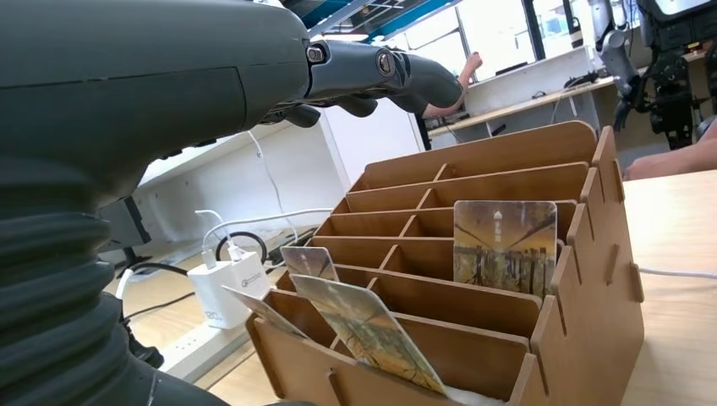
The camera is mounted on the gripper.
Input: Depth to point [549, 223], please.
Output: about 14.4 cm
Input: what depth is point [541, 209] at
Output: about 14.6 cm
Input: How far is it from point [541, 209] over to point [549, 223]?
Output: about 0.6 cm
